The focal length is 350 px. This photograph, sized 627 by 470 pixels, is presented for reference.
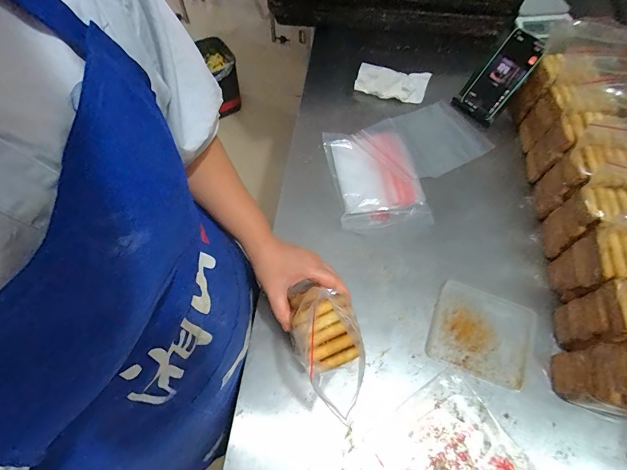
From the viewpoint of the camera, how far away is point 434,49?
2.805 ft

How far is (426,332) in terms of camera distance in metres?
0.54

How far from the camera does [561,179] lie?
57.7cm

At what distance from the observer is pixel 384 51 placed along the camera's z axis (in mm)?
865

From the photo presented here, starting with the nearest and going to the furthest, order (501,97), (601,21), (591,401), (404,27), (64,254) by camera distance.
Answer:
(64,254) < (591,401) < (601,21) < (501,97) < (404,27)

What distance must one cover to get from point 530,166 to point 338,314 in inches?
19.79

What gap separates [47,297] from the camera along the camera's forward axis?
0.495 ft

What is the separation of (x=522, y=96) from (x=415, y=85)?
0.21m

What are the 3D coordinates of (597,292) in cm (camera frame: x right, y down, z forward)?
(39.0, 8.0, 48.2)

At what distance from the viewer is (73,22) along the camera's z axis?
0.18 m

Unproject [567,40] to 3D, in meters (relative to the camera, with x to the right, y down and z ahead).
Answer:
(0.439, -0.336, 0.607)

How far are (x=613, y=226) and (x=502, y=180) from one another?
222mm

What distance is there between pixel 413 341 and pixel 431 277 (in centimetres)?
11.2

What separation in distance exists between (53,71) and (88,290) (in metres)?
0.11

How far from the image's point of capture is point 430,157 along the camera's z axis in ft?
2.25

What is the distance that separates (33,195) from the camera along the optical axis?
6.04 inches

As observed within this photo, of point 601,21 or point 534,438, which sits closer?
point 534,438

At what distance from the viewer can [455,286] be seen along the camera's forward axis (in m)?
0.56

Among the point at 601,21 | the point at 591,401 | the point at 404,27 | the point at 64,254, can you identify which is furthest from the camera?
the point at 404,27

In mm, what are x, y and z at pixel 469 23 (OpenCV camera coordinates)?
(363, -493, 816)

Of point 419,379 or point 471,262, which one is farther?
point 471,262

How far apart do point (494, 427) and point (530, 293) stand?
0.23 metres

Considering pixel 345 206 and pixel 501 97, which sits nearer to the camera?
pixel 345 206
